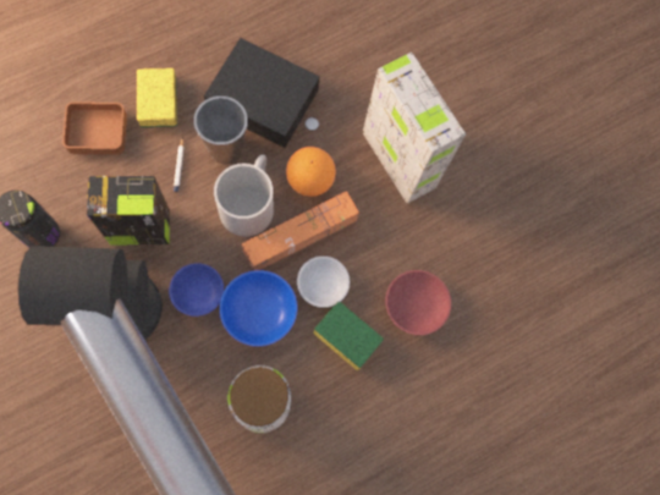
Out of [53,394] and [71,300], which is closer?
[71,300]

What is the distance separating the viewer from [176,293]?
3.937 ft

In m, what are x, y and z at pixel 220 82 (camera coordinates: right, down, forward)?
(-0.186, -0.280, 1.263)

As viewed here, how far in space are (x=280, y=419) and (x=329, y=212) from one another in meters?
0.357

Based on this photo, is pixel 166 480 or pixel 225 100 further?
pixel 225 100

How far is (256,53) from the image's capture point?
1283 mm

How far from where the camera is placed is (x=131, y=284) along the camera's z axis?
1042 millimetres

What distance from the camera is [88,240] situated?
1.228m

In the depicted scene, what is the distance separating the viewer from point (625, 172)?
52.07 inches

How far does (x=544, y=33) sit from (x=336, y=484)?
898 millimetres

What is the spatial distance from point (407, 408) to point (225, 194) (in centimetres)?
46.5

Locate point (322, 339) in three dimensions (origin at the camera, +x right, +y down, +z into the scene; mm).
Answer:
(-13, 148, 1192)

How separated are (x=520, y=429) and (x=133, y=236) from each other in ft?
2.271

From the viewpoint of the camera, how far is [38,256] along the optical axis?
2.963 ft

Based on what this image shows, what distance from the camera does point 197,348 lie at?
1.189 m

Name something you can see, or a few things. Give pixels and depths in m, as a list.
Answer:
- mug [245,198]: 1.260 m
- bowl [258,308]: 1.210 m
- box [128,209]: 1.083 m
- tray [94,128]: 1.279 m

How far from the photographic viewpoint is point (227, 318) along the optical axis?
1.186m

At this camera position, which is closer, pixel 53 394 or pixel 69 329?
pixel 69 329
